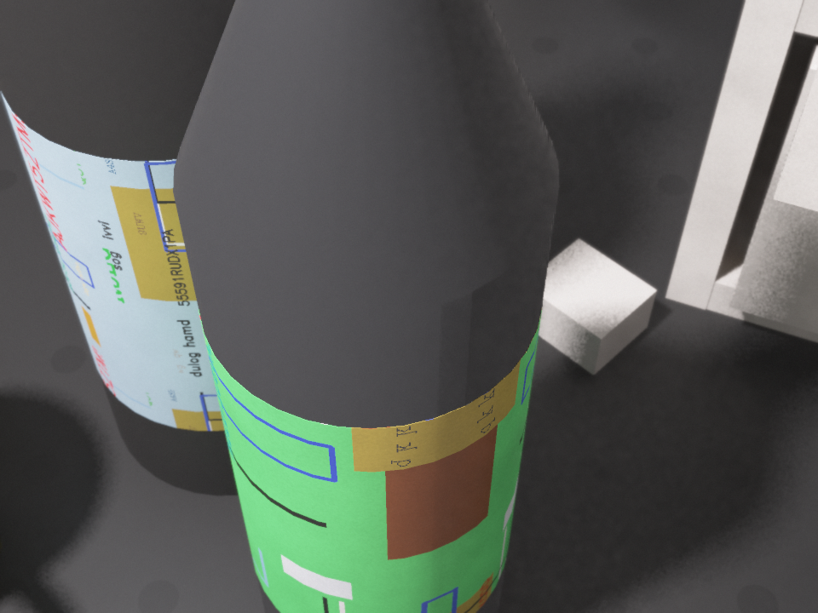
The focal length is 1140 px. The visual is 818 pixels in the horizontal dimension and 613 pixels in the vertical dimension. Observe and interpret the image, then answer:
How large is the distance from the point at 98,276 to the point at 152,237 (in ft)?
0.10

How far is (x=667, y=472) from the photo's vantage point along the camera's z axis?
0.40 metres

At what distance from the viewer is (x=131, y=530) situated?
38.1 centimetres

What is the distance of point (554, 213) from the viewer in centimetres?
22.2

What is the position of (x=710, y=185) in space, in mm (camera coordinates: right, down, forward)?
(105, -42, 398)

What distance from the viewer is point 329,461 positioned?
0.786 ft

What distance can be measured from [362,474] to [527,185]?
0.07 meters

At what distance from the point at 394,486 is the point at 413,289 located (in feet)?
0.20

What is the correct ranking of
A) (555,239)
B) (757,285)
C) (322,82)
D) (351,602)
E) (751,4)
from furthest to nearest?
(555,239)
(757,285)
(751,4)
(351,602)
(322,82)

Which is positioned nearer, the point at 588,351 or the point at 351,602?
the point at 351,602

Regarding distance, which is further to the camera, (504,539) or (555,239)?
(555,239)

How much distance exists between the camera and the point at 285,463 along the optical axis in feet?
0.81

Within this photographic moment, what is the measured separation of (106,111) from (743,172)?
0.734ft

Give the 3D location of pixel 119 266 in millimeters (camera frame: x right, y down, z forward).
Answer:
(-77, -11, 303)

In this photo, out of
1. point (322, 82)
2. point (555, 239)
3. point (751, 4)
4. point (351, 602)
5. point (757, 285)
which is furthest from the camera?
point (555, 239)

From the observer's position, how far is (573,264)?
430 millimetres

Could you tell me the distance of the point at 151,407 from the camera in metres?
0.35

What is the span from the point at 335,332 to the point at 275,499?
0.07 meters

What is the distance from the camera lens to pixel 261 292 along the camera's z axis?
8.01 inches

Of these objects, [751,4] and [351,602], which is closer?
[351,602]

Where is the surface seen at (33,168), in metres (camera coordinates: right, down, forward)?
(-0.097, -0.036, 0.295)

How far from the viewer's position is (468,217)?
0.651 ft
